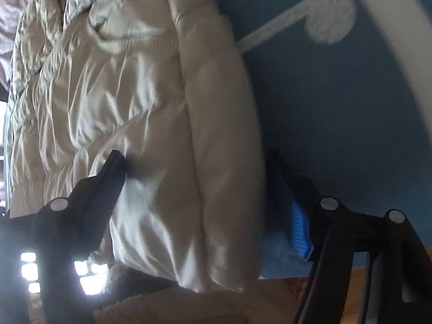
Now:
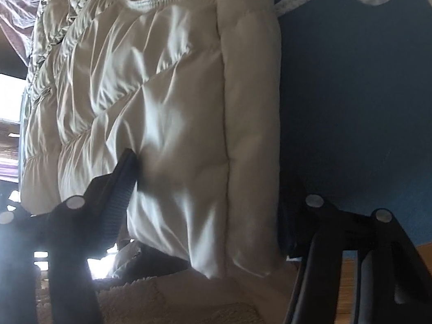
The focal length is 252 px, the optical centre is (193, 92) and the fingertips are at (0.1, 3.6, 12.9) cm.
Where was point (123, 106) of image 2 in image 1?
[101, 146]
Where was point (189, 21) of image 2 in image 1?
[155, 73]
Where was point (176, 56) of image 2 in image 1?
[146, 104]
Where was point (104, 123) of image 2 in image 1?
[85, 159]
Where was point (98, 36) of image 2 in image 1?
[72, 73]
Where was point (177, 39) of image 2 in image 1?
[146, 88]
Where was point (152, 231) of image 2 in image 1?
[137, 257]
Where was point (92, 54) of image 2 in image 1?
[68, 90]
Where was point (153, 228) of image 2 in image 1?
[137, 254]
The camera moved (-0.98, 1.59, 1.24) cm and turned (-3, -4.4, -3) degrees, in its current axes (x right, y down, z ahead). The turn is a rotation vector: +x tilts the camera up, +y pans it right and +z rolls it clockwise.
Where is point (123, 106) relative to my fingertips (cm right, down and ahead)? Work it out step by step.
In image 1: (101, 146)
Lens distortion: too large to triangulate
Estimated depth ≈ 14.5 cm
Right of the camera ≈ -4.2 cm
Down from the camera ≈ 0.8 cm
Offset = (right, down, depth) − fingertips = (-4.2, 0.8, 14.5) − (0.1, 3.6, 12.9) = (-4.3, -2.8, 1.6) cm
Between the fingers? no
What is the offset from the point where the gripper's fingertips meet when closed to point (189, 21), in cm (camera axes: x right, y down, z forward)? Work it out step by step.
In image 1: (155, 73)
Lens distortion: small
Corrected for the turn = (155, 73) rotated by (3, 4.4, 3) degrees = (176, 58)
Parallax in y = 58 − 21 = 37 px
Pixels from centre = 58 − 92 = -34 px
Depth = (focal length × move down − pixels from centre × move ahead) / parallax = (252 × 1.59 − (-34) × 1.24) / 37 = (400.68 − (-42.16)) / 37 = 442.84 / 37 = 12.0 cm
Right of the camera = (x − centre x) × depth / focal length = (189 − 193) × 12.0 / 252 = -0.2 cm
Down from the camera = (y − centre y) × depth / focal length = (21 − 92) × 12.0 / 252 = -3.4 cm
Offset = (right, down, depth) − fingertips = (-0.2, -3.4, 12.0) − (0.1, 3.6, 12.9) = (-0.3, -7.0, -0.9) cm
Between the fingers? no
